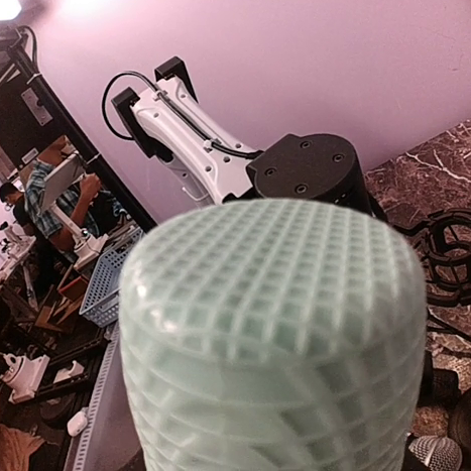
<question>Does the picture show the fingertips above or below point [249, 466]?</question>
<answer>In the picture, the fingertips are above point [249, 466].</answer>
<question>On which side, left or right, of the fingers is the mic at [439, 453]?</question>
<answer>My answer: right.</answer>
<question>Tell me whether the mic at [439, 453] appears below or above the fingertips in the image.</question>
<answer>The mic at [439, 453] appears below the fingertips in the image.</answer>
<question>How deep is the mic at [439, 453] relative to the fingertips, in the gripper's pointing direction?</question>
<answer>8.1 centimetres more.</answer>
